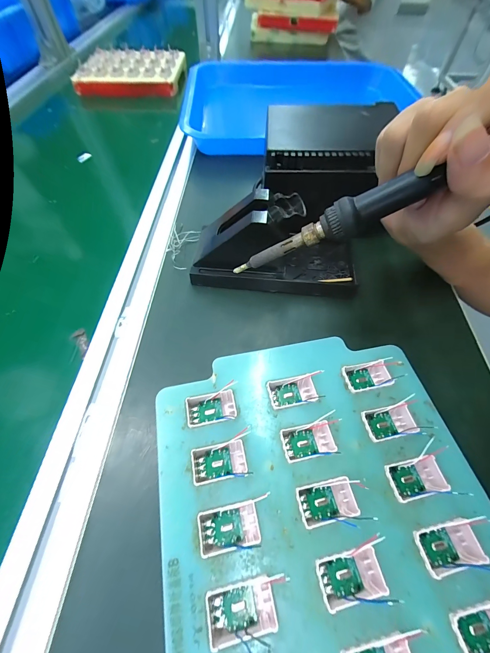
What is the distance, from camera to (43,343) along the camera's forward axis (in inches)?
45.95

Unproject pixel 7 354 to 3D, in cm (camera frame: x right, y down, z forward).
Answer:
(-95.4, 11.3, 110.1)

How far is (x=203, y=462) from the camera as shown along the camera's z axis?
168 millimetres

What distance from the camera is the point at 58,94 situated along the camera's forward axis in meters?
0.651

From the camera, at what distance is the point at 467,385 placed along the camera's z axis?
21.6cm

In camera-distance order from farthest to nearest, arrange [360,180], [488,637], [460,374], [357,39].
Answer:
1. [357,39]
2. [360,180]
3. [460,374]
4. [488,637]

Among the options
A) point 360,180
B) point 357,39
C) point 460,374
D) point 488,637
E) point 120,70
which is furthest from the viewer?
point 357,39

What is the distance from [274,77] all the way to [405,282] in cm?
52.4

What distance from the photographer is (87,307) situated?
3.892 ft

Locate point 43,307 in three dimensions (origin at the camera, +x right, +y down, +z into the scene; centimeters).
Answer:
(-80.7, -7.4, 109.5)

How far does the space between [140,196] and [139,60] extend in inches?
16.43

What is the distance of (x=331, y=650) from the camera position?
0.122 metres

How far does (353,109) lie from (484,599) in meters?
0.407

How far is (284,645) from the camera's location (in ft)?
0.399

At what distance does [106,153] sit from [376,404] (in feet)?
3.160

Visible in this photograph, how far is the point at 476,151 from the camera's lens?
0.394 ft

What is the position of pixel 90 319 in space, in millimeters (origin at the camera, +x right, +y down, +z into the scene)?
(-682, -32, 1208)

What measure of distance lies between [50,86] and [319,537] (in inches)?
37.69

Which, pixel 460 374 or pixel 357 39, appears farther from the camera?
pixel 357 39

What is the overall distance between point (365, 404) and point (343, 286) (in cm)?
11.6

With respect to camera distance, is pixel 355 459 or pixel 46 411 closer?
pixel 355 459

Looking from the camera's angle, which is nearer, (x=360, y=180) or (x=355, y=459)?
(x=355, y=459)

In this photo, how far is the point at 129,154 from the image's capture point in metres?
0.813
